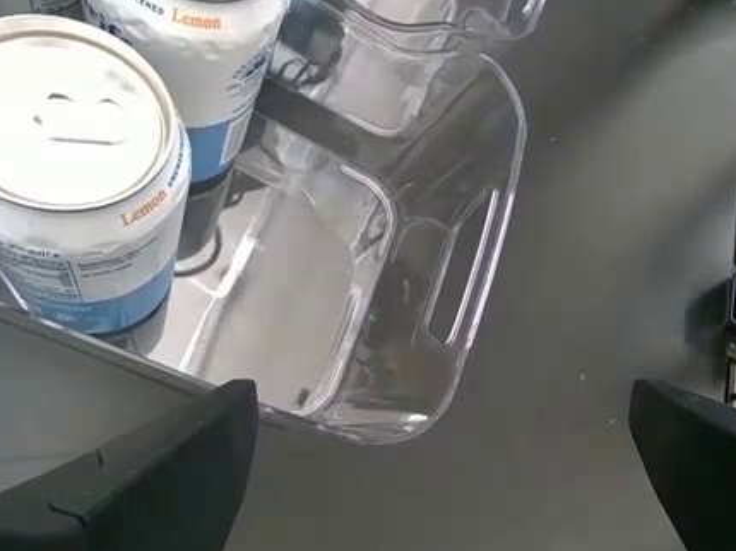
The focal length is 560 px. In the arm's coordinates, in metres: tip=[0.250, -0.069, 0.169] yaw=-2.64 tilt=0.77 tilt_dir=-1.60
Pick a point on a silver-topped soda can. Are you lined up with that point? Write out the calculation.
Silver-topped soda can: at (52, 139)
Where the gripper would land if it went straight down: (263, 448)
Gap right in the picture ~ -0.085 m
Gap up in the picture ~ 0.069 m
Picture right, in the arm's axes = (cos(yaw), sin(yaw)) = (cos(-2.64), sin(-2.64)) = (-0.877, -0.481)
Picture up, in the arm's axes = (-sin(yaw), cos(yaw)) = (0.481, -0.877)
Move = gap right * picture right + gap up * picture up = -0.085 * (-0.877, -0.481) + 0.069 * (0.481, -0.877) = (0.108, -0.020) m
Goal = tip + move = (0.250, -0.069) + (0.108, -0.020) = (0.358, -0.089) m
Distance to move = sqrt(0.108**2 + (-0.020)**2) = 0.110 m
Lined up (within 0.02 m)? 0.110 >= 0.02, so no
